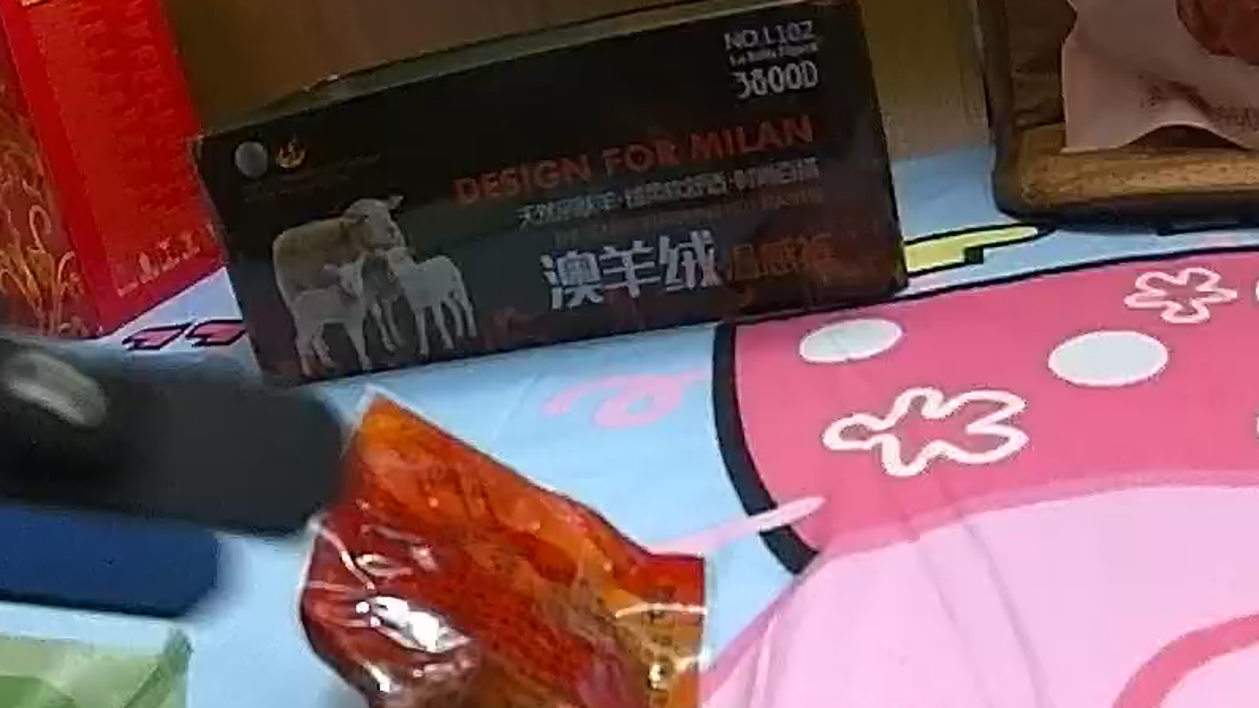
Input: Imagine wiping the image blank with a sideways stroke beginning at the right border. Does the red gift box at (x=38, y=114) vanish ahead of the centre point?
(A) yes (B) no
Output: B
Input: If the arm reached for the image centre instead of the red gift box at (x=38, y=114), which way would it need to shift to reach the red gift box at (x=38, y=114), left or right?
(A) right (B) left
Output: B
